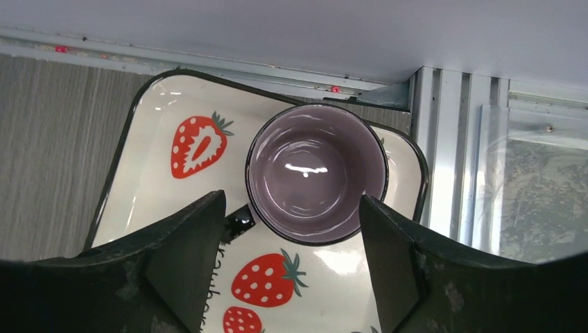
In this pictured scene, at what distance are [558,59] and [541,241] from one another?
16.4cm

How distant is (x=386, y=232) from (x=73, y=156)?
281mm

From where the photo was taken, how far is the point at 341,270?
0.874 feet

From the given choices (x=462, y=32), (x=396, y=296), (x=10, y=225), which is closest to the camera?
(x=396, y=296)

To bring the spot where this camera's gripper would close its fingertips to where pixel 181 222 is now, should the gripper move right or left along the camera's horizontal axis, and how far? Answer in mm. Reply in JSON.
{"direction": "left", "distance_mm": 36}

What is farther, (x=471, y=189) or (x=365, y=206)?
(x=471, y=189)

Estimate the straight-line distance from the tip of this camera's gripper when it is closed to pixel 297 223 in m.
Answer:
0.073

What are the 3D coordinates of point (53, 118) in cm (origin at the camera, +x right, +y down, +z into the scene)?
(-21.7, -4.4, 26.5)

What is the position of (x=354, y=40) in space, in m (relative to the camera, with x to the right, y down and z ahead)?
(0.051, -0.110, 0.259)

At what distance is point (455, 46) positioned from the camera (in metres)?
0.248

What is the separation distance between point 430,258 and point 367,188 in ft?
0.406

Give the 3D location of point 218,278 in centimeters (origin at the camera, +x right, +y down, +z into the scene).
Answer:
(-6.7, 9.6, 25.9)

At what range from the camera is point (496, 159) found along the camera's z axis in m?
0.285

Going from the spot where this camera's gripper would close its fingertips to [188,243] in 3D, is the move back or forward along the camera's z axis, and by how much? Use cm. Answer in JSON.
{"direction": "back", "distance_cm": 4.8}

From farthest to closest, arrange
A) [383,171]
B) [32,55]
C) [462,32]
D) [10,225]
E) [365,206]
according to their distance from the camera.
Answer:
[32,55] > [10,225] > [462,32] > [383,171] > [365,206]

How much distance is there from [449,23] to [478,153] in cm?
13.0

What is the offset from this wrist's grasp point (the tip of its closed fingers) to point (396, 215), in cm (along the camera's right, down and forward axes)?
(4.1, 0.1, -3.8)

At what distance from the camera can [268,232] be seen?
266mm

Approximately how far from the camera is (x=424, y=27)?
0.226 m

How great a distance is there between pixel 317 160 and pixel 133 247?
19.3 cm

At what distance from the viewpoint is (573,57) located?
244 millimetres

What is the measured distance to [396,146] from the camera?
0.269 m

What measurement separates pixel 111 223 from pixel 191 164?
0.272 ft

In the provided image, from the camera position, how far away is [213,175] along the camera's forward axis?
0.266 metres

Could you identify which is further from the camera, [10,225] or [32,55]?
[32,55]

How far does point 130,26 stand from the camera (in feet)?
0.903

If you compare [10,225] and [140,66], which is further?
[140,66]
